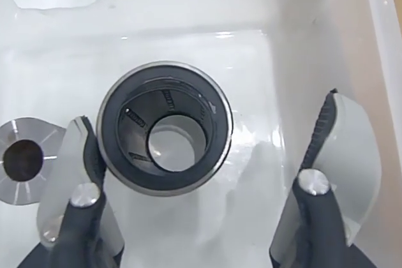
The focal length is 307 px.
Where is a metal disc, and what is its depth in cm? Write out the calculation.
Location: (17, 163)
Edges: (2, 201), (32, 118)
Size in pixels = √((32 − 2)² + (201 − 118)²) = 88 px
True size ≈ 3.7 cm
Distance from the camera = focal length × true size ÷ size in pixels = 307 × 3.7 ÷ 88 = 12.9 cm
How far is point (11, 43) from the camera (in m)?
0.188
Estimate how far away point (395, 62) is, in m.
0.094
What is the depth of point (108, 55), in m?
0.194
